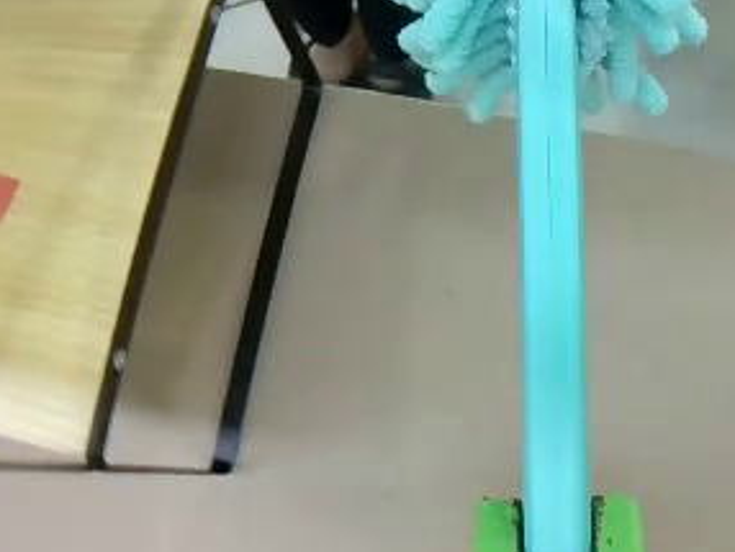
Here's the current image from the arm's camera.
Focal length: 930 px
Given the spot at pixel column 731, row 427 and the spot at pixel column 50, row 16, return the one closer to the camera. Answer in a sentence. Weighing the spot at pixel column 731, row 427 against the spot at pixel column 50, row 16 for camera distance, the nearer is the spot at pixel column 50, row 16.
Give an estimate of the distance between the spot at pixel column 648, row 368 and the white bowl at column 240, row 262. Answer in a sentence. I'd need a view that shows the white bowl, and this one doesn't.
